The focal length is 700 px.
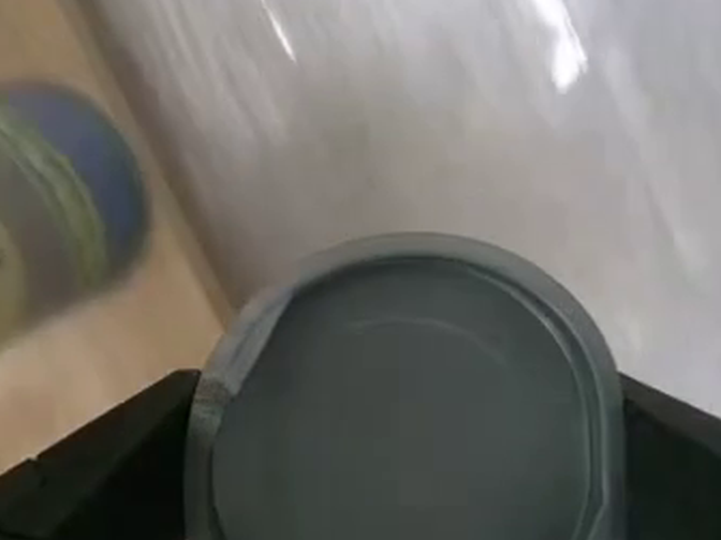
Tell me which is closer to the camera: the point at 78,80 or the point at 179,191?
the point at 78,80

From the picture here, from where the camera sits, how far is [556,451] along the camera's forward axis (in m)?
0.098

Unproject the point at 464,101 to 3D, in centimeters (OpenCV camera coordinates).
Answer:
(3.2, -5.3, 22.0)

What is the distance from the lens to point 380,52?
0.717 feet

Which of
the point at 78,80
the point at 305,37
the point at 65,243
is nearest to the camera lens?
the point at 65,243

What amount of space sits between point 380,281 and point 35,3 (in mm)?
144

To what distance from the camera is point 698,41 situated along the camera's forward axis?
0.681ft

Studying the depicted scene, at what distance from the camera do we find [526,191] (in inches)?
8.87

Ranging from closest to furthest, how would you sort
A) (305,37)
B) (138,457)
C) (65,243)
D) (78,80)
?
(138,457) < (65,243) < (78,80) < (305,37)

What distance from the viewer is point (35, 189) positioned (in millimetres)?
147

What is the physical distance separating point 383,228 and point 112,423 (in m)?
0.158

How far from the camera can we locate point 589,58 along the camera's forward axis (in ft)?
0.696

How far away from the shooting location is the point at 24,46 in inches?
7.33

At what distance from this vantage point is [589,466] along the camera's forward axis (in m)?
0.098

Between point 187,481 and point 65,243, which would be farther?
point 65,243

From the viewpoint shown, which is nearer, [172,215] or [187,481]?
[187,481]

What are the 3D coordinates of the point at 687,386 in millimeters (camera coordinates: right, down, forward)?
(110, 40, 237)

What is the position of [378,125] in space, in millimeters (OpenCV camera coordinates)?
(6, -46, 225)

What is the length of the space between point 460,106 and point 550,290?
136 mm

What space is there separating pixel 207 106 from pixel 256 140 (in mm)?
20

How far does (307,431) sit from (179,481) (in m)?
0.019

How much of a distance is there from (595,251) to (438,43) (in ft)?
0.273

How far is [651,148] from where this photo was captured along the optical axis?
21.7 centimetres
